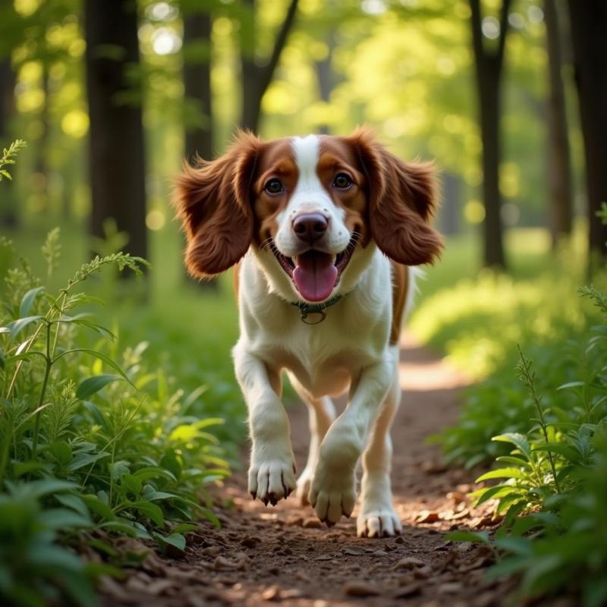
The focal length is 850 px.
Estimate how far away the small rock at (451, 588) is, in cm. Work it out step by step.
Edges: (437, 589), (462, 587)
True size ≈ 7.5 cm
Size in the image = √((462 − 437)² + (589 − 587)²) = 25 px
Depth = focal length × true size ÷ size in the image = 850 × 7.5 ÷ 25 = 255.0 cm
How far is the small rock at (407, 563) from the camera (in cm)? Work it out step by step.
Edges: (394, 565), (425, 565)
True size ≈ 11.4 cm
Size in the image = 425 − 394 = 31 px
Depth = focal length × true size ÷ size in the image = 850 × 11.4 ÷ 31 = 312.6 cm
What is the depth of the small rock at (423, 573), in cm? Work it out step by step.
Edges: (413, 572), (432, 572)
True size ≈ 6.3 cm
Size in the image = 432 − 413 = 19 px
Depth = focal length × true size ÷ size in the image = 850 × 6.3 ÷ 19 = 281.8 cm
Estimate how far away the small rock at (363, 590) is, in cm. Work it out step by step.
Edges: (344, 590), (379, 591)
True size ≈ 11.1 cm
Size in the image = √((379 − 344)² + (591 − 590)²) = 35 px
Depth = focal length × true size ÷ size in the image = 850 × 11.1 ÷ 35 = 269.6 cm
